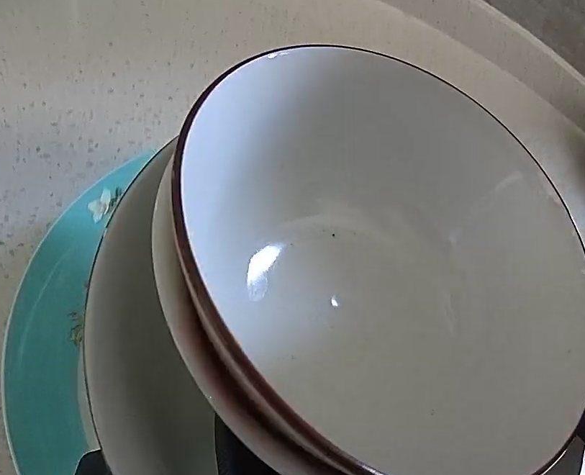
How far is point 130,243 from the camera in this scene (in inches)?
3.69

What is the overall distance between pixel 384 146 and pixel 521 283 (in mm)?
60

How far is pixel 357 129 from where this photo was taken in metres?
0.131

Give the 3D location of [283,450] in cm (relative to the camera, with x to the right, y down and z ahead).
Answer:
(0.0, 3.4, 6.6)

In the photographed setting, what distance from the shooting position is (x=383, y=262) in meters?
0.131

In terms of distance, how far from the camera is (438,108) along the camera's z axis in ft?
0.451

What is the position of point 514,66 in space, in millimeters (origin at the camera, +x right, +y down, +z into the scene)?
(324, -246, 547)

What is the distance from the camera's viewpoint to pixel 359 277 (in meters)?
0.125

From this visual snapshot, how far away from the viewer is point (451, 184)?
5.50 inches

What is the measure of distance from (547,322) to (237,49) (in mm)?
310

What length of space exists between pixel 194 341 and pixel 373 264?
0.070 meters

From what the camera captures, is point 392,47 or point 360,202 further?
point 392,47

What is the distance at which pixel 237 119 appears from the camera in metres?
0.105

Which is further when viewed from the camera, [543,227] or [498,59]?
[498,59]

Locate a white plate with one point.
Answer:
(153, 414)

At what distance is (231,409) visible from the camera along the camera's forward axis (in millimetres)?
68

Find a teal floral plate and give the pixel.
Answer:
(45,342)

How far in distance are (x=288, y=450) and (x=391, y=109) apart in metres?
0.104

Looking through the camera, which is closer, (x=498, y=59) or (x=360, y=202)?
(x=360, y=202)
